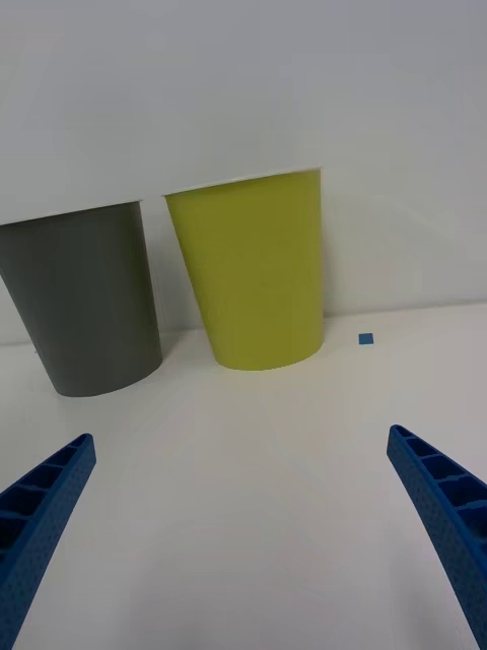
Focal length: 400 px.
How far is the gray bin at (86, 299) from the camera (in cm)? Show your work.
Physical span ≈ 22.9 cm
Edges: (66, 214), (96, 395)
Span in the image = √((96 - 66)² + (395 - 214)²) = 183 px
Distance = focal length × physical span / span in the image = 400 × 22.9 / 183 = 50.1 cm
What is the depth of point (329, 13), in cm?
49.8
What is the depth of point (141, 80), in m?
0.57
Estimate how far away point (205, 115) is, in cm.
57.2
